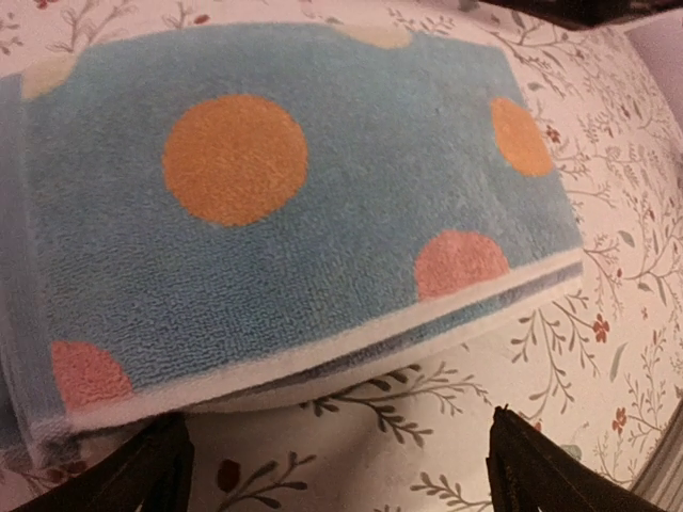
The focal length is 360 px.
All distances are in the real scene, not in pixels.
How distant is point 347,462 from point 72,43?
20.2 centimetres

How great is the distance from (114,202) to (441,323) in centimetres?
11.1

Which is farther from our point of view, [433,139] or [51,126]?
[433,139]

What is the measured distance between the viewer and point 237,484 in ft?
0.314

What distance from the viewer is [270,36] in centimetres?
12.1

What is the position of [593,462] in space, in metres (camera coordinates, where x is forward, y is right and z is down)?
(0.145, 0.143, 0.119)

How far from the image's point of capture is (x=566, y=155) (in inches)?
7.72

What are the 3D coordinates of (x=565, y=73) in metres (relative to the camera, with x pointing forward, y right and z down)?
(0.233, 0.185, -0.145)

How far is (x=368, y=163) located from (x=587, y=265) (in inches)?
5.87

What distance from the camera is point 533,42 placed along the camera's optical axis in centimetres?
22.8

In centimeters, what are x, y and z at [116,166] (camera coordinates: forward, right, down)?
(9.4, -6.7, -2.5)

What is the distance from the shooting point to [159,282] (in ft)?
0.294

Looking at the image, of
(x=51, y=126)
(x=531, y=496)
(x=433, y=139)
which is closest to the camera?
(x=531, y=496)

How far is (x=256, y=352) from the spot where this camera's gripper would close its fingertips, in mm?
33

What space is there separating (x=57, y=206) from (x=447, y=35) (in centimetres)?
21.5

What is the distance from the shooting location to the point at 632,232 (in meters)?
0.208

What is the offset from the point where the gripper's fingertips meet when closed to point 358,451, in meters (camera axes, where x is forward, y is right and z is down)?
(0.017, 0.006, 0.017)

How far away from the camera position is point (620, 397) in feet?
0.537

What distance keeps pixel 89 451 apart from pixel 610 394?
0.816ft

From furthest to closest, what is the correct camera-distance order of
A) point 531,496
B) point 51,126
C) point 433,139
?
point 433,139 > point 51,126 > point 531,496

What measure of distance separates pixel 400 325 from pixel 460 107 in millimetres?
101

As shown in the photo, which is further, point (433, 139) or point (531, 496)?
point (433, 139)

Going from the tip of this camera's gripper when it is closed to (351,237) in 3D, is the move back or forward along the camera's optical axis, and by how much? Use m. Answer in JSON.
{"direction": "forward", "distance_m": 0.017}

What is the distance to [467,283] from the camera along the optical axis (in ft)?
0.400

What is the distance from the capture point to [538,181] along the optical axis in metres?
0.156

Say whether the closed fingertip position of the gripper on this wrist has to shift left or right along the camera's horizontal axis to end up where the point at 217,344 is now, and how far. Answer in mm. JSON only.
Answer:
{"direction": "left", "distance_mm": 32}

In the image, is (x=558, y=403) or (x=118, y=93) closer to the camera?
(x=118, y=93)
